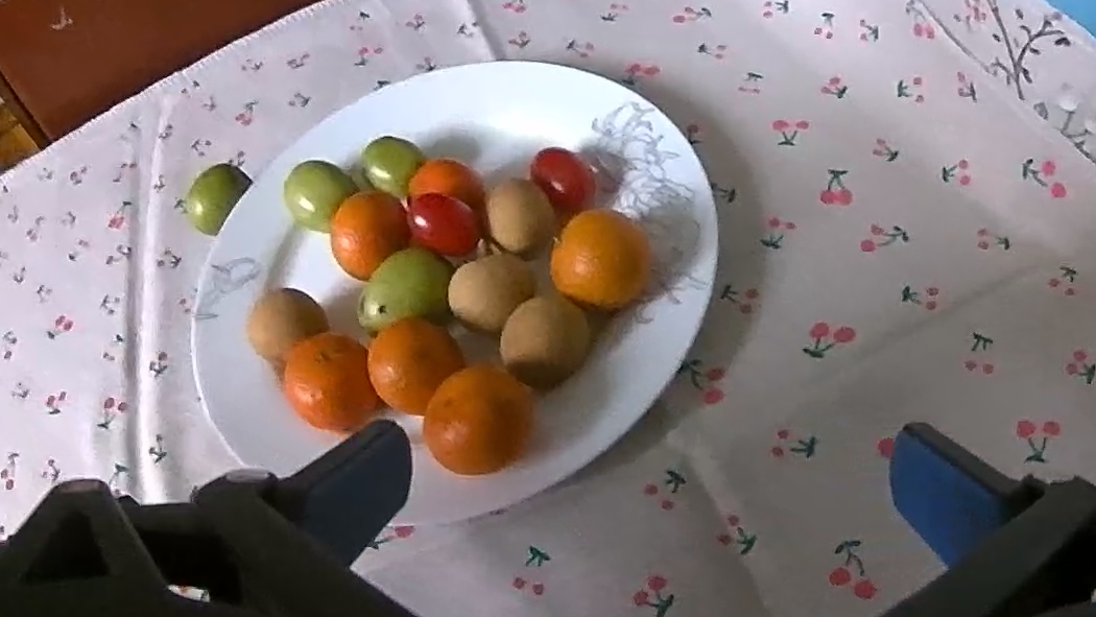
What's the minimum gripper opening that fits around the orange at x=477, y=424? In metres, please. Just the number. 0.030
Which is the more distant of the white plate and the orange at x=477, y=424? white plate
